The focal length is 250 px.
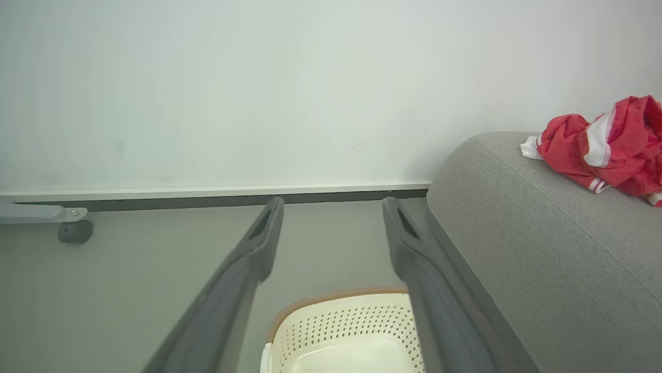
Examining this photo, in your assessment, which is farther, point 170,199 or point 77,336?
point 170,199

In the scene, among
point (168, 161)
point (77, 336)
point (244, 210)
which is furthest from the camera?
point (244, 210)

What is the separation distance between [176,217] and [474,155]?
752mm

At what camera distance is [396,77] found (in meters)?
0.586

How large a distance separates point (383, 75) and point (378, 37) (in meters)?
0.081

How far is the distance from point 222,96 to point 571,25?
865 millimetres

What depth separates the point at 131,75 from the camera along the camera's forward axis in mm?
457

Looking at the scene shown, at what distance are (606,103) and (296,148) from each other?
1045 mm

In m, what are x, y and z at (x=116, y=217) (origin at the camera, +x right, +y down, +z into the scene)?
(-0.552, 0.053, 0.611)

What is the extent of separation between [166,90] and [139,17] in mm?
127

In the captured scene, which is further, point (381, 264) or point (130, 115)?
point (381, 264)

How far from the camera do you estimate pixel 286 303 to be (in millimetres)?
537

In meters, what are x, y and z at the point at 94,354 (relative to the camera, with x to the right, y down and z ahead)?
(-0.421, 0.278, 0.405)

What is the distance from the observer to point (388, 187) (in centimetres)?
79.1

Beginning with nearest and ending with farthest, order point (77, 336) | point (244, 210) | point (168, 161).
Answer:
point (77, 336) → point (168, 161) → point (244, 210)

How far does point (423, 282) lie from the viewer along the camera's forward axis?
80mm

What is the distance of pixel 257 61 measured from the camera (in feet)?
1.630

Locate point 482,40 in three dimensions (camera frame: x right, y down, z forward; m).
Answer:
(0.348, -0.366, 0.572)

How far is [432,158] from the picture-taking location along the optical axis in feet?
2.537

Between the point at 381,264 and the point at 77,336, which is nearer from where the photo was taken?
the point at 77,336

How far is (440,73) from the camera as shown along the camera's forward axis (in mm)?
603

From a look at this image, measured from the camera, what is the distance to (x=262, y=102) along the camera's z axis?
1.802ft

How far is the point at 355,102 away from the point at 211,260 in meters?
0.507
